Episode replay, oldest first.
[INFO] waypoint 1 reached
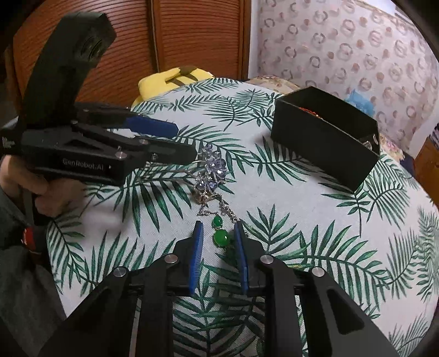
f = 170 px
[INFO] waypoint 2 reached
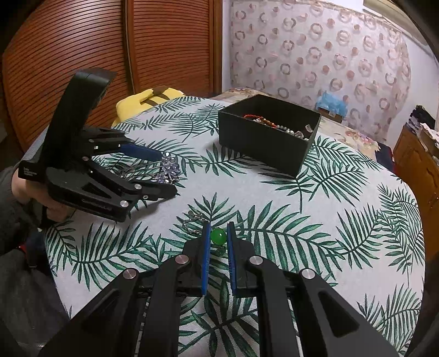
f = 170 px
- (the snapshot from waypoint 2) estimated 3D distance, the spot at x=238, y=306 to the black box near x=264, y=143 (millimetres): 181
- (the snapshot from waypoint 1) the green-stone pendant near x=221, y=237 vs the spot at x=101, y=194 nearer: green-stone pendant near x=221, y=237
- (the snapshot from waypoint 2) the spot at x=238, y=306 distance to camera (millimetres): 108
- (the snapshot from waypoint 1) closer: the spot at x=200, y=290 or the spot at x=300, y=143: spot at x=200, y=290
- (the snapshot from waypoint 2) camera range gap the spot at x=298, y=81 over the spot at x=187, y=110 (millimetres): 1195
